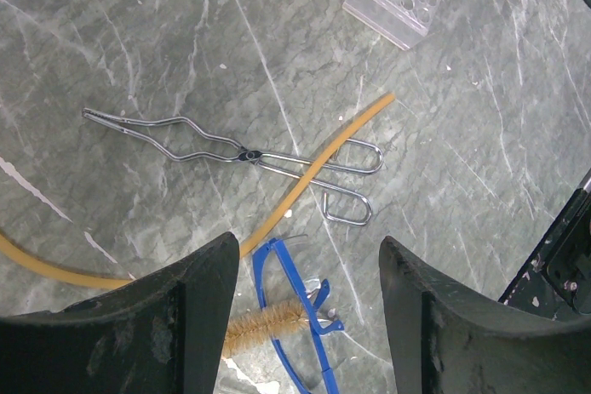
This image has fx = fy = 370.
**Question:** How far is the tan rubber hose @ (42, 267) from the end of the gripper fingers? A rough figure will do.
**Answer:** ~21 centimetres

